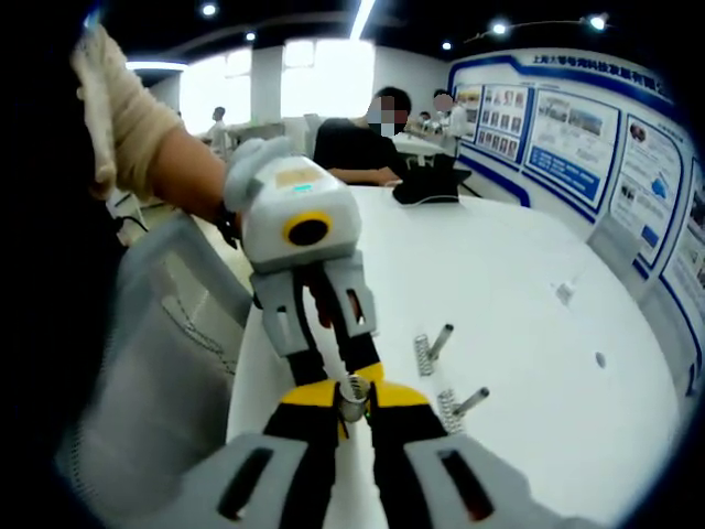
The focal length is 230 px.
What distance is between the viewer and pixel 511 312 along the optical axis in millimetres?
320

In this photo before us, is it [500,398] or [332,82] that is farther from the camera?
[332,82]

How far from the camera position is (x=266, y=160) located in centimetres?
12.2

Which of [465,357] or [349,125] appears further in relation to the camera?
[349,125]

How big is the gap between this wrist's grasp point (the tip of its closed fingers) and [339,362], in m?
0.13

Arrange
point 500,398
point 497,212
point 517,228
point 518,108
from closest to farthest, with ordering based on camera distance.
point 500,398, point 517,228, point 497,212, point 518,108

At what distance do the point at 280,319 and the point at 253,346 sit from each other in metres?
0.14

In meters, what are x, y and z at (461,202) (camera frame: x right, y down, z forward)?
(0.347, -0.233, 0.689)

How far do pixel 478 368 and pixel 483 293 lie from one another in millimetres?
149

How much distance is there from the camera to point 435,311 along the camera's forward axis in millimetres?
317

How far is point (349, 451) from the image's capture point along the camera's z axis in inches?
6.69

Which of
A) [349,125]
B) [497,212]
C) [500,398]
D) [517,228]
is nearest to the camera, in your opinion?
[500,398]

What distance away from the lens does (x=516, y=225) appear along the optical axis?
1.988ft

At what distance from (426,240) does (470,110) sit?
3.89 meters

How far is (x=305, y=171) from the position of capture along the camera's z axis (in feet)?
0.40

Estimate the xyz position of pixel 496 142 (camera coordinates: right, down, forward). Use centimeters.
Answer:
(195.0, -180.7, 242.5)

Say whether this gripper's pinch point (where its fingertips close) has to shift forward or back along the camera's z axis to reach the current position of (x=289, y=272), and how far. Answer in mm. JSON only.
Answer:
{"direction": "forward", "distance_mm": 33}

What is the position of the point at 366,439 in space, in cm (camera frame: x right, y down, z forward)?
(1.0, 16.0, 18.1)

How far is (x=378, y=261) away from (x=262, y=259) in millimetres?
281

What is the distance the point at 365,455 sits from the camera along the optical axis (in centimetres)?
16.7

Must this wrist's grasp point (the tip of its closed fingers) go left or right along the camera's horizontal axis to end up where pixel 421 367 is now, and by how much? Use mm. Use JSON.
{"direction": "right", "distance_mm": 71}

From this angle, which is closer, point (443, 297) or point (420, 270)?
point (443, 297)

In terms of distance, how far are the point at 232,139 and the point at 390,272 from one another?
4734 mm

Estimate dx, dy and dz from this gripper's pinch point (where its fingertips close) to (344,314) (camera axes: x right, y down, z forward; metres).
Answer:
(-0.012, -0.033, 0.030)

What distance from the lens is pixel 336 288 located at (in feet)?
0.53

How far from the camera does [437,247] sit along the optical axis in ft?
1.48

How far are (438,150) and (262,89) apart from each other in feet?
11.64
